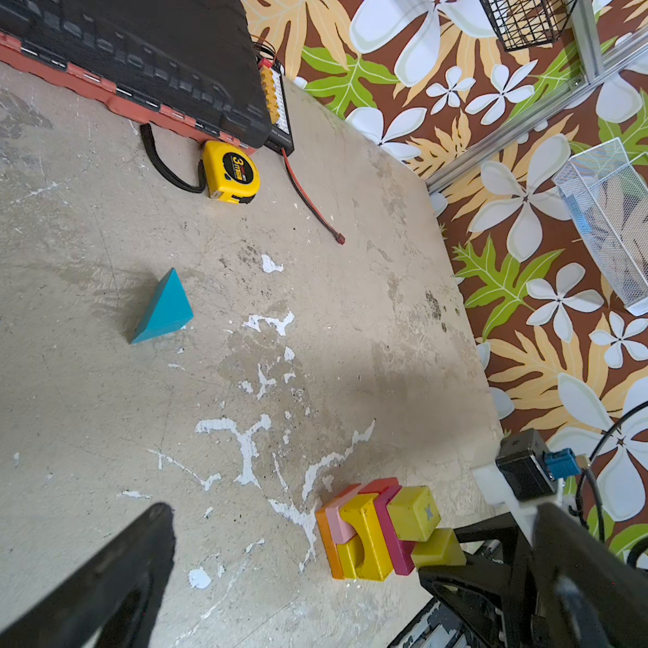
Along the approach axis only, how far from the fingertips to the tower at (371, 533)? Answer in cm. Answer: 13.8
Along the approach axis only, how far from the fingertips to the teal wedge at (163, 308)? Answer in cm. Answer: 18.5
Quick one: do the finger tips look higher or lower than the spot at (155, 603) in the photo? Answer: higher
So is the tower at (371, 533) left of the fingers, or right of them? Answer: right
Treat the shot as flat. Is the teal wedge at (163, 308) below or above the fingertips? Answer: above
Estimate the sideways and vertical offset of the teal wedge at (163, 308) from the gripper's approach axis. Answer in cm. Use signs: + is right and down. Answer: (-13.8, 2.6)
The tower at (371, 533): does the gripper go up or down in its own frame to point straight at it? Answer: down
